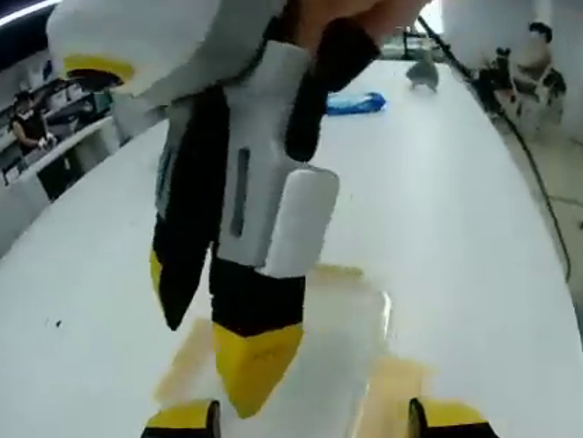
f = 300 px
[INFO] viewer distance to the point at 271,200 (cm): 8.0
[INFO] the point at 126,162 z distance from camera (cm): 78.3
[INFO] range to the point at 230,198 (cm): 9.0
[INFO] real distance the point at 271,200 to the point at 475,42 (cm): 372.2
